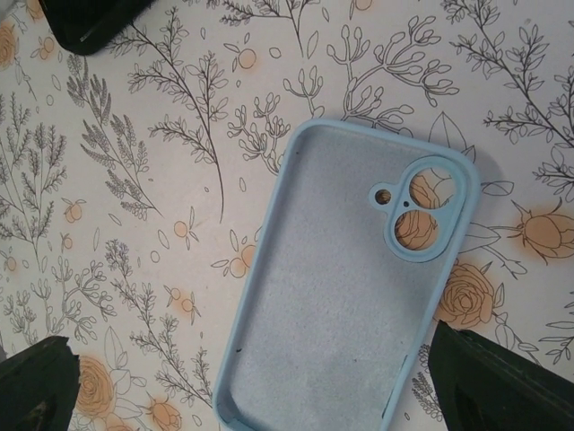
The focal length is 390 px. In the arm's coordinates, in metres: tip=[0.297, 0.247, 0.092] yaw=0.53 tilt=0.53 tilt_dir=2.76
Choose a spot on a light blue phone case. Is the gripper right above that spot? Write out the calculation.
Light blue phone case: pixel (338, 314)
Spot straight below the gripper: (327, 289)
Error right in the picture ≈ 0.005 m
Error up in the picture ≈ -0.011 m
Picture right, in the arm's axes = (cos(yaw), sin(yaw)) = (cos(0.53), sin(0.53)) = (0.863, 0.506)
Picture up, in the arm's axes = (-sin(yaw), cos(yaw)) = (-0.506, 0.863)
Move = error right * picture right + error up * picture up = 0.005 * (0.863, 0.506) + (-0.011) * (-0.506, 0.863) = (0.010, -0.007) m
New position = tip + move = (0.297, 0.247) + (0.010, -0.007) = (0.307, 0.240) m
Distance to move = sqrt(0.010^2 + (-0.007)^2) = 0.012 m
Lined up (within 0.02 m)? 0.012 < 0.02, so yes
